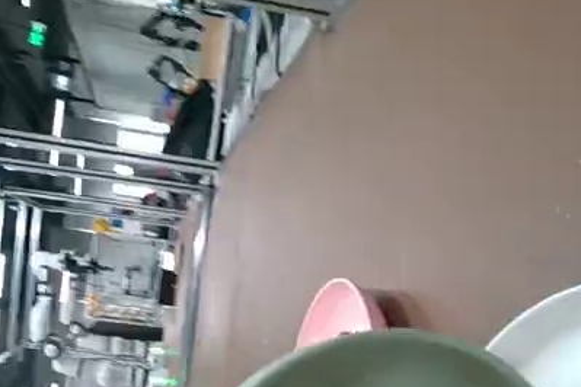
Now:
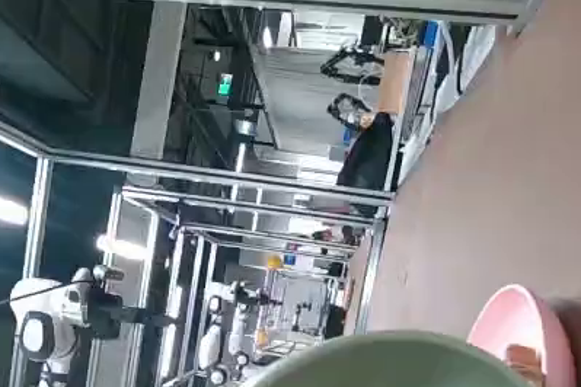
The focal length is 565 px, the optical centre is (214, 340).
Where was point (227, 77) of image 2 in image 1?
[39, 26]
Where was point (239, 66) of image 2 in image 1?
[51, 14]
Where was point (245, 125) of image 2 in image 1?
[60, 80]
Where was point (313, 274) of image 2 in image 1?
[142, 237]
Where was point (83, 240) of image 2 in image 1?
out of view
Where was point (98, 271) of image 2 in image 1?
out of view
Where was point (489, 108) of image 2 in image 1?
[308, 96]
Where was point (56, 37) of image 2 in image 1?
out of view
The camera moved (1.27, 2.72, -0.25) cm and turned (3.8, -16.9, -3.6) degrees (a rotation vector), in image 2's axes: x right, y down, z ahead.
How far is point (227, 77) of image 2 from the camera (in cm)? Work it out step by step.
Same point in image 1: (39, 26)
Lens distortion: small
With the camera's turn undone = (39, 26) rotated by (-3.8, 16.9, 3.6) degrees = (231, 80)
Shift in x = 231 - 227 = 4 px, too small to triangulate
Estimated depth ≈ 526.9 cm
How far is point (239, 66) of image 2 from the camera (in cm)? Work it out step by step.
Same point in image 1: (51, 14)
Lens distortion: small
With the camera's turn undone = (51, 14) rotated by (-3.8, 16.9, 3.6) degrees = (242, 68)
Shift in x = 242 - 239 = 3 px, too small to triangulate
Estimated depth ≈ 521.1 cm
